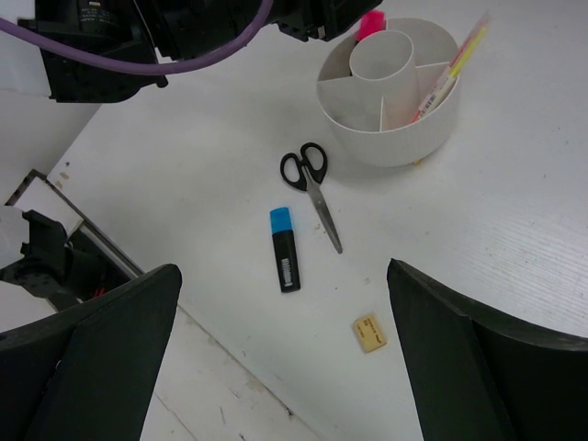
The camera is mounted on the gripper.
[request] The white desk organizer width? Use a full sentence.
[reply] To fit around the white desk organizer, the fingers should spread 14.4 centimeters.
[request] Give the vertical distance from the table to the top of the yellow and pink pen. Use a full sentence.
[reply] Measured up from the table, the highest point of the yellow and pink pen is at 12.0 centimeters.
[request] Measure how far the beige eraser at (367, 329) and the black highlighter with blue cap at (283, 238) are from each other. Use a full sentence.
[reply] distance from the beige eraser at (367, 329) to the black highlighter with blue cap at (283, 238) is roughly 14.3 centimeters
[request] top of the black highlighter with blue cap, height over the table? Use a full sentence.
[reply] Measured up from the table, the highest point of the black highlighter with blue cap is at 1.5 centimeters.
